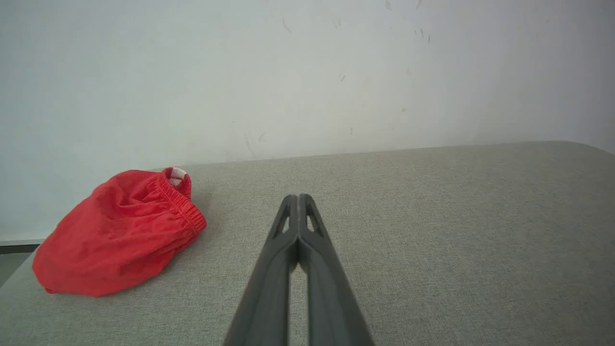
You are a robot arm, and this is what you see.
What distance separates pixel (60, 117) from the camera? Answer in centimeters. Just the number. 54.2
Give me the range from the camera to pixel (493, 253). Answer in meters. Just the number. 0.246
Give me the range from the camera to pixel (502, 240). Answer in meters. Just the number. 0.260
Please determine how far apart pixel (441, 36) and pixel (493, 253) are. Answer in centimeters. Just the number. 44.9
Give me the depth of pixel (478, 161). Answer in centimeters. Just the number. 41.4
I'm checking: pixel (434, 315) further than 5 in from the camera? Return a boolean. true
